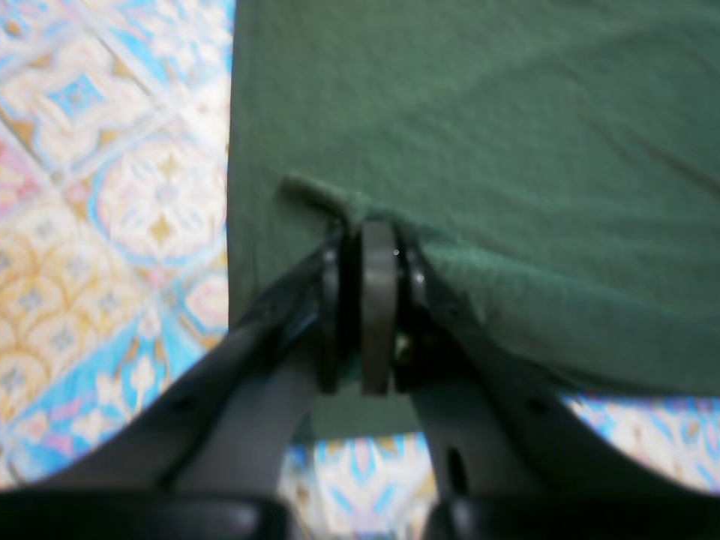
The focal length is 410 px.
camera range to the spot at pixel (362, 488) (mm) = 230
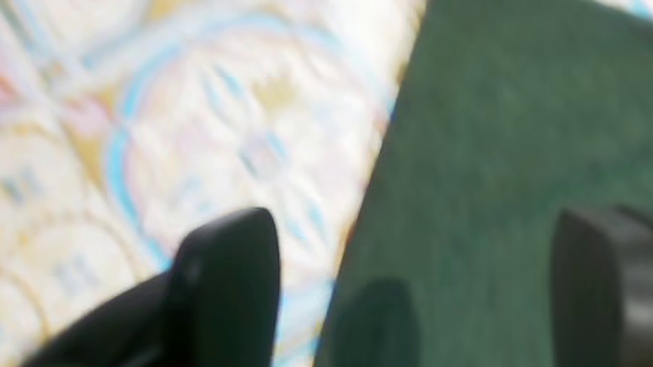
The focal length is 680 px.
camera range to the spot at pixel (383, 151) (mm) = 218
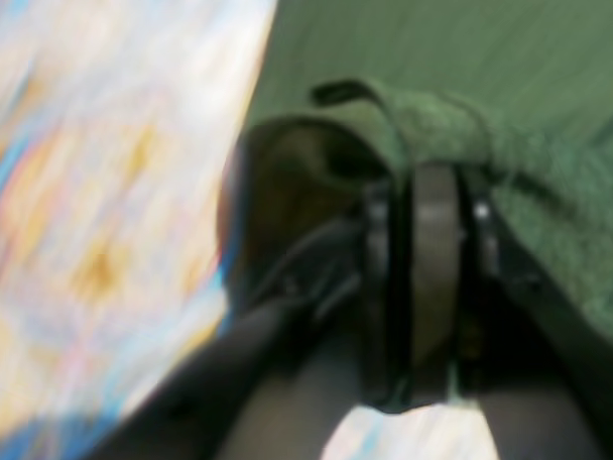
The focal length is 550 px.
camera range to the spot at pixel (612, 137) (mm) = 256
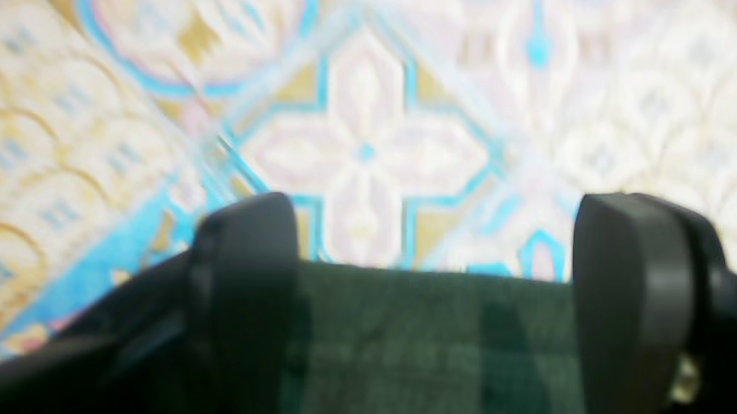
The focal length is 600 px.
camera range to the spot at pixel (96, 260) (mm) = 219
